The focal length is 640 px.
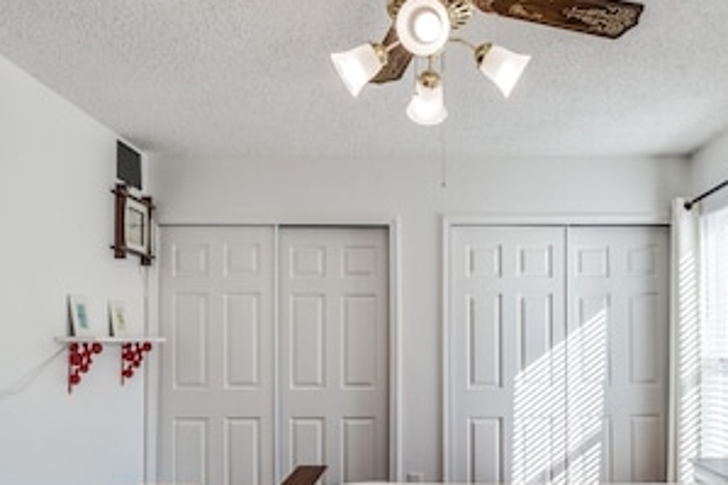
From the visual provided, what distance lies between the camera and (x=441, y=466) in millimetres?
3698

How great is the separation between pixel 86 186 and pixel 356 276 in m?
1.52

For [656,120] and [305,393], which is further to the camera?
[305,393]

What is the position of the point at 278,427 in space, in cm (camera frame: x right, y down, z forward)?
(-51, 116, 391)

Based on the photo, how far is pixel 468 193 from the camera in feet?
12.9

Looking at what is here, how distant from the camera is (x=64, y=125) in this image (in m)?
3.28

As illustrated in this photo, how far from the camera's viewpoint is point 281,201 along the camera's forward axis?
13.3 ft

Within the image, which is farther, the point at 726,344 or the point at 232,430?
the point at 232,430

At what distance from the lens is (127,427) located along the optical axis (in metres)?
3.66

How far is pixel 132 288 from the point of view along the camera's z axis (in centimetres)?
387

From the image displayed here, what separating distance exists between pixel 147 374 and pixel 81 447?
80cm

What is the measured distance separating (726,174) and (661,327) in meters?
1.02

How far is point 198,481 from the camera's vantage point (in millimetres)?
3869

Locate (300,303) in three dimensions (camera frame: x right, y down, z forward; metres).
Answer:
(-0.37, 0.41, 4.05)

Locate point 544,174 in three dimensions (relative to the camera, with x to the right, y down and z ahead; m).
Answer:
(1.12, -0.39, 3.92)

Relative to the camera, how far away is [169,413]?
156 inches

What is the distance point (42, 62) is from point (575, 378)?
10.2 feet

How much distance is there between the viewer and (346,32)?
8.01 ft

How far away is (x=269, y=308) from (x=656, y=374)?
2444 millimetres

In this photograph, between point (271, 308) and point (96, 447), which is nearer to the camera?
point (96, 447)

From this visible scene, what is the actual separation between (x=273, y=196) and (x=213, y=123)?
68 cm
